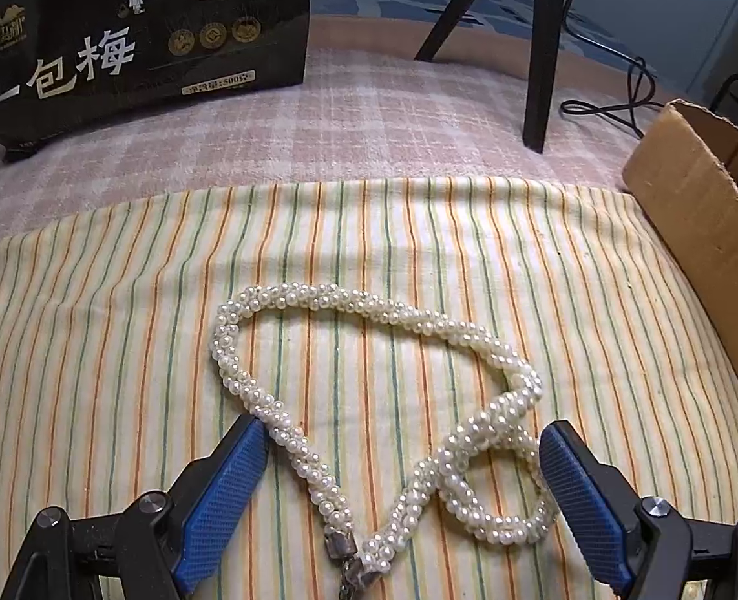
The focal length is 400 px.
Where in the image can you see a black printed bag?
(140, 17)

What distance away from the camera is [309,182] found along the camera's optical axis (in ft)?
0.533

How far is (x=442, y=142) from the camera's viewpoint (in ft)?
0.655

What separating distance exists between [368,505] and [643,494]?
0.097m

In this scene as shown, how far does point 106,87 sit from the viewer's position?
6.94 inches

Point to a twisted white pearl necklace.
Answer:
(371, 309)

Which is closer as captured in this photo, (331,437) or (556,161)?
(331,437)

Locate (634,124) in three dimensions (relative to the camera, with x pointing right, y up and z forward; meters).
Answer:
(0.223, 0.155, 0.261)

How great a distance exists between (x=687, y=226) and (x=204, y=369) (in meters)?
0.224

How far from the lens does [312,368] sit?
0.401 ft

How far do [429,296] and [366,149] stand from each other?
3.59 inches

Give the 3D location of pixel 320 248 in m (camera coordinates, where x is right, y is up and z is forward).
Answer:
(-0.018, 0.019, 0.146)

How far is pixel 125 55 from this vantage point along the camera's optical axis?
0.552 ft

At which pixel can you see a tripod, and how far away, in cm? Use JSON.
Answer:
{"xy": [540, 38], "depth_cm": 18.7}

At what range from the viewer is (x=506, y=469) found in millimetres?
108

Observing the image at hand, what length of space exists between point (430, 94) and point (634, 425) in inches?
8.71

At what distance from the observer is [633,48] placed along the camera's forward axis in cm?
121.9

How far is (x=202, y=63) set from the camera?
0.192m

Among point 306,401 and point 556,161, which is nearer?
point 306,401

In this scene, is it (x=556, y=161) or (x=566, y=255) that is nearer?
(x=566, y=255)
